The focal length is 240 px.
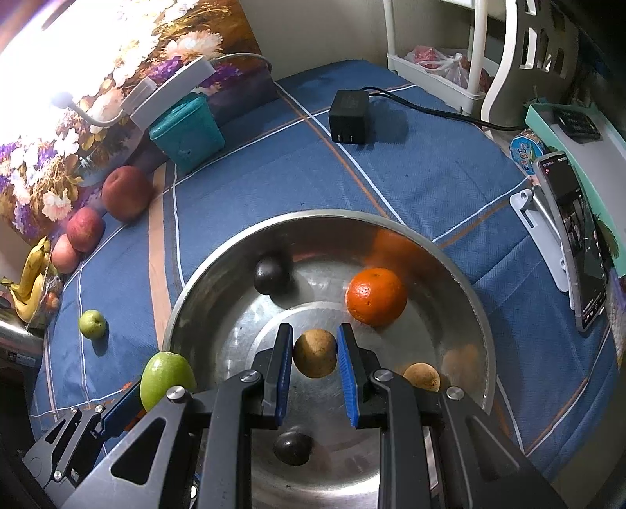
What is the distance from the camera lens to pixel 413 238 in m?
0.146

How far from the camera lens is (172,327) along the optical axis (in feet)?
0.512

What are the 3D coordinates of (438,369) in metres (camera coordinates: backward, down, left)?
(-0.138, 0.068, -0.086)

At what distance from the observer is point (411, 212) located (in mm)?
188

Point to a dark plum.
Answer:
(292, 444)

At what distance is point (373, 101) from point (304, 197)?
18.5cm

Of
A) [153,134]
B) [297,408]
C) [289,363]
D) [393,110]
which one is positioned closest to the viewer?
[289,363]

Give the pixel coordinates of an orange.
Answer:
(376, 296)

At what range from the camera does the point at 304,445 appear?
5.00 inches

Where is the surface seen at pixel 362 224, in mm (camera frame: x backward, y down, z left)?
(-159, -30, -34)

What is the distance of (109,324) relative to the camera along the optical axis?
20.9 centimetres

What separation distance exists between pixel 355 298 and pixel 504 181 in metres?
0.214

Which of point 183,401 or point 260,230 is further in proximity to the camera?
point 260,230

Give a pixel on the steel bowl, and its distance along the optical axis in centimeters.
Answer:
(430, 300), 15.1 centimeters

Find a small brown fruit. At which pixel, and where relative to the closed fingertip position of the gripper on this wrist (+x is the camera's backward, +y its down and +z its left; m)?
(315,352), offset (0.019, 0.003, -0.001)

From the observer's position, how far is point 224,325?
18.0 cm

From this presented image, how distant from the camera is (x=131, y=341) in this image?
0.193m

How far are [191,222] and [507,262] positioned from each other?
307 mm

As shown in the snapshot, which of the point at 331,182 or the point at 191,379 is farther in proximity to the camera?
the point at 331,182

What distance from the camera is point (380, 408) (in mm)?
66

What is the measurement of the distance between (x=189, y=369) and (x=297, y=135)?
0.259 metres
